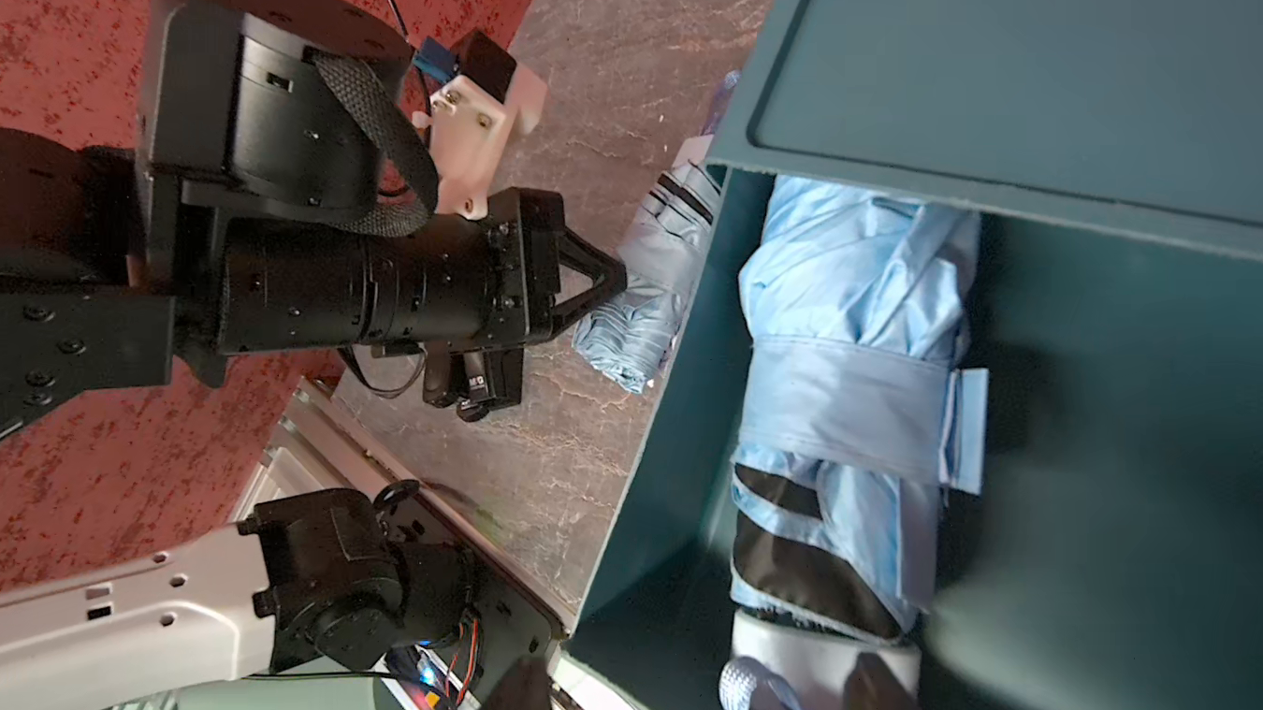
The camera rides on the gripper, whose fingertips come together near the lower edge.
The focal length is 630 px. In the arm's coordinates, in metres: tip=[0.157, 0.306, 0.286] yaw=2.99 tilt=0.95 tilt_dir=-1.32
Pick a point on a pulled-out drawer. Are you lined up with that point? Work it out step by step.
Pulled-out drawer: at (1256, 562)
Where the gripper would land if lowered straight down: (809, 669)
Error right in the image ≈ 0.097 m
Error up in the image ≈ 0.023 m
Image right, in the arm's axes = (cos(yaw), sin(yaw)) = (cos(2.99), sin(2.99)) = (-0.989, 0.151)
Image up, in the arm's axes = (-sin(yaw), cos(yaw)) = (-0.151, -0.989)
Move = error right · image right + error up · image up = 0.097 · (-0.989, 0.151) + 0.023 · (-0.151, -0.989) = (-0.099, -0.008) m
Goal = tip + move = (0.157, 0.306) + (-0.099, -0.008) = (0.058, 0.298) m
Length of the move = √((-0.099)² + (-0.008)²) = 0.099 m
Lined up (within 0.02 m)? 0.099 ≥ 0.02, so no
